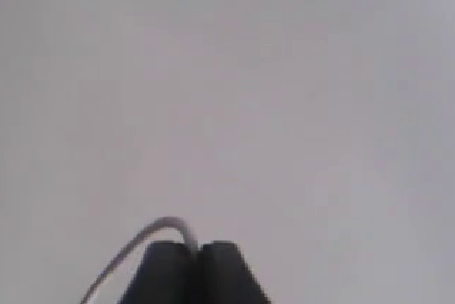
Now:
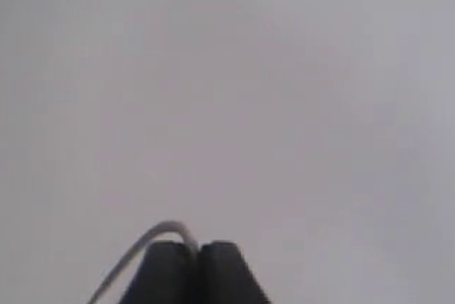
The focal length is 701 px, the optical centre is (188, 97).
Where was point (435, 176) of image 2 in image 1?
[440, 49]
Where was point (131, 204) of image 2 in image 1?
[129, 82]
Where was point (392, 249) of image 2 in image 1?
[392, 123]
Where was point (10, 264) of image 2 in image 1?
[9, 142]
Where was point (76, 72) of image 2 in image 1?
out of view
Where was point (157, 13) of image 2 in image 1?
out of view
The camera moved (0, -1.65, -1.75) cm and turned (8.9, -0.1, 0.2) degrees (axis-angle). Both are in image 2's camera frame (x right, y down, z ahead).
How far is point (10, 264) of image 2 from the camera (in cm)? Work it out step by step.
In image 1: (9, 142)
Lens distortion: small
Without the rotation = (9, 142) rotated by (-8.9, 0.1, -0.2) degrees = (7, 254)
Shift in y = 254 - 264 = -10 px
Pixels from centre = 254 - 97 = 157 px
Depth = (focal length · move down - pixels from centre · move ahead) / shift = (701 · (-1.65) - 157 · (-1.75)) / (-10) = (-1156.65 - (-274.75)) / (-10) = -881.9 / (-10) = 88.2 cm
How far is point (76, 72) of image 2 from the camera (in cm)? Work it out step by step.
In image 1: out of view, so can't triangulate
Depth ≈ 86.9 cm
